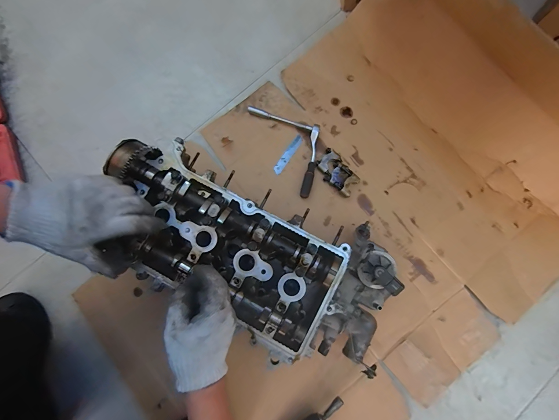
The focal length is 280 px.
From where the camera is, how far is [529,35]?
0.469 meters

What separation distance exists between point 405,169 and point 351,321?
31.7cm

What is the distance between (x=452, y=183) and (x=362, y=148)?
0.631 feet

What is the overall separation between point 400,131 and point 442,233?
0.732 ft

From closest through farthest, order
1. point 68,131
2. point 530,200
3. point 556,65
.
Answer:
point 556,65 → point 530,200 → point 68,131

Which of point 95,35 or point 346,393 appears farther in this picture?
point 95,35

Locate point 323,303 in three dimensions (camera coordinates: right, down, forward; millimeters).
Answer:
(63, 135, 403)

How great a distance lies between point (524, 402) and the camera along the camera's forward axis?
485 millimetres

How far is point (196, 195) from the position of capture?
0.444 meters

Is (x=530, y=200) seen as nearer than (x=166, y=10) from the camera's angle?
Yes

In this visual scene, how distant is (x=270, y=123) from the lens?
587mm

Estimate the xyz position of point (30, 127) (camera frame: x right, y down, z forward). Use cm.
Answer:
(-54.2, -17.8, 60.7)

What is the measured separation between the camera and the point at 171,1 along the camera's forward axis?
64.6 cm

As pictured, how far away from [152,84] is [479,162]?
71.6cm

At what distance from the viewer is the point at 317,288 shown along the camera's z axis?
468 mm

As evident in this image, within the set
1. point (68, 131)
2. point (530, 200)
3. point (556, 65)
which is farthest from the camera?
point (68, 131)

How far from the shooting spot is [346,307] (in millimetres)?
445

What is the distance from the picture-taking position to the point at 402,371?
49.1cm

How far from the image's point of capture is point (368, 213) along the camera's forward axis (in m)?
0.552

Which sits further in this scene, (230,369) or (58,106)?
(58,106)

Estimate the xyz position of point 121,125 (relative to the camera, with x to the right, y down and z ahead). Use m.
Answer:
(-0.345, -0.185, 0.608)

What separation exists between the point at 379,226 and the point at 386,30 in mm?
402

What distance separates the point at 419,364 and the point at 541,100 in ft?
1.681
